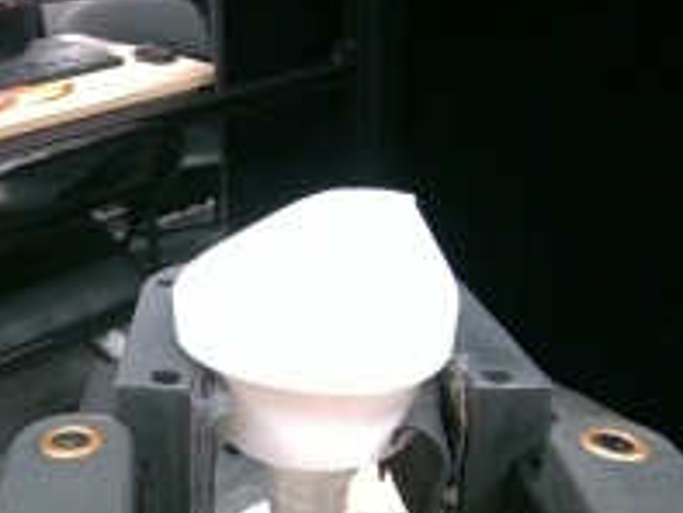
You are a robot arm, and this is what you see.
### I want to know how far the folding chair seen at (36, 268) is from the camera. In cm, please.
127.5 centimeters

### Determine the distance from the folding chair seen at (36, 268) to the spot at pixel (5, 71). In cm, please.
35.8 centimeters

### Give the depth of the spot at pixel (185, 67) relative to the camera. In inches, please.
53.1 inches

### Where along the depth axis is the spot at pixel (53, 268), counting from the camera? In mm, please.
1286 millimeters

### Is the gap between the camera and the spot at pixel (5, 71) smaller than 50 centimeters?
No

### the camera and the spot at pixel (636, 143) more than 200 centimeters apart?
No

